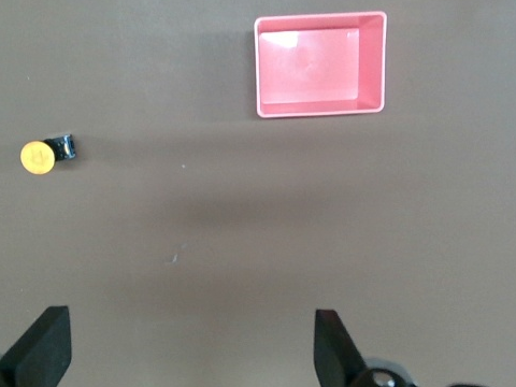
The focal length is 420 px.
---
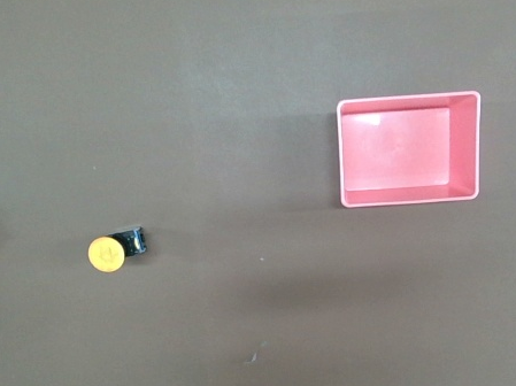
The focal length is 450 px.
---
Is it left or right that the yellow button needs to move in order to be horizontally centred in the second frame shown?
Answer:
Right.
